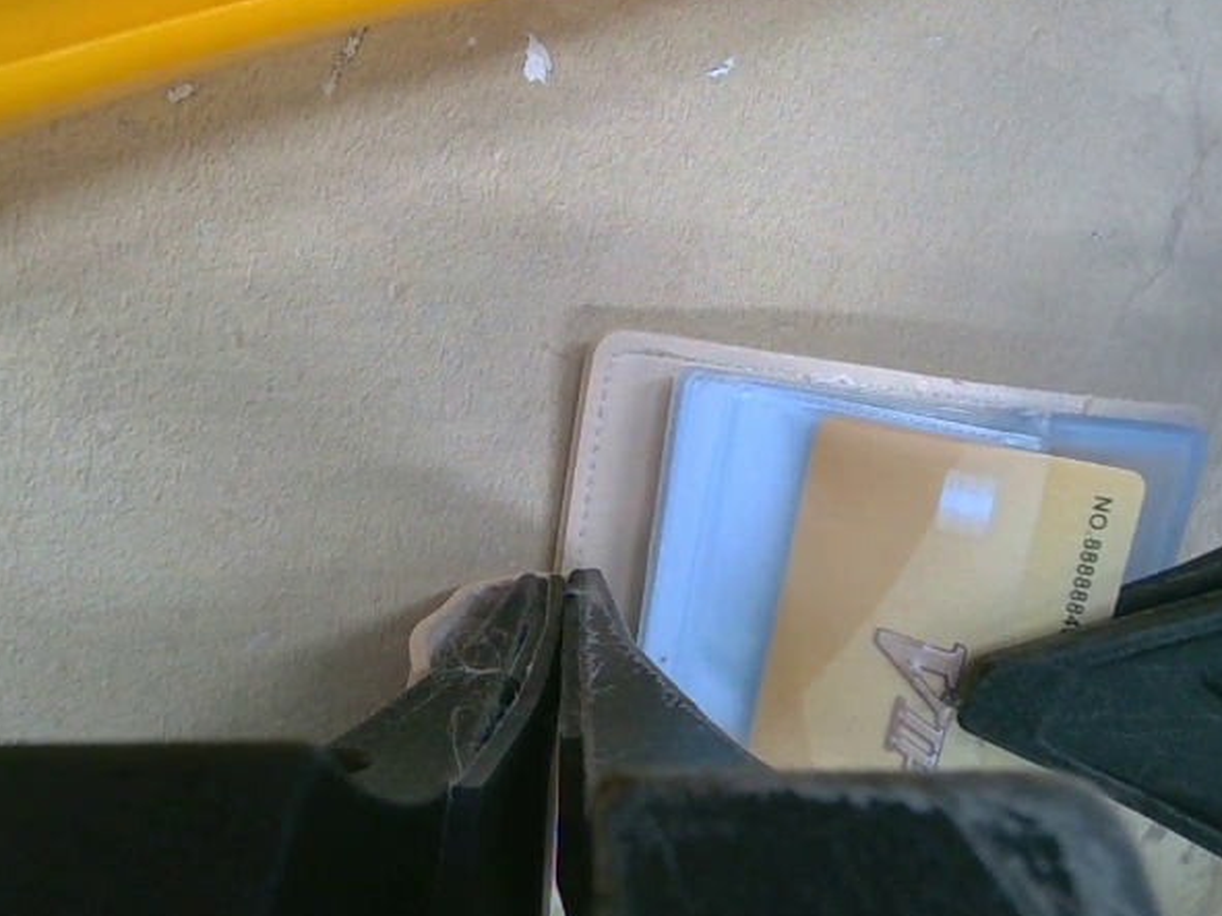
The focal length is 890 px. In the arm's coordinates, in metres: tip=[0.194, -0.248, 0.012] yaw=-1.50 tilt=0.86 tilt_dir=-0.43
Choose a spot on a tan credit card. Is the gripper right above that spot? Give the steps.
Tan credit card: pixel (964, 538)
Spot straight below the gripper: (545, 583)
Offset right in the image ≈ 0.063 m
Offset up in the image ≈ 0.009 m
Image right, in the arm's axes = (cos(yaw), sin(yaw)) = (cos(-1.50), sin(-1.50)) = (0.071, -0.997)
Image up, in the arm's axes = (-sin(yaw), cos(yaw)) = (0.997, 0.071)
Move = offset right * image right + offset up * image up = 0.063 * (0.071, -0.997) + 0.009 * (0.997, 0.071) = (0.013, -0.062) m
Goal = tip + move = (0.194, -0.248) + (0.013, -0.062) = (0.207, -0.310) m
Length of the move = sqrt(0.013^2 + (-0.062)^2) = 0.063 m
Lined up (within 0.02 m)? 0.063 >= 0.02, so no
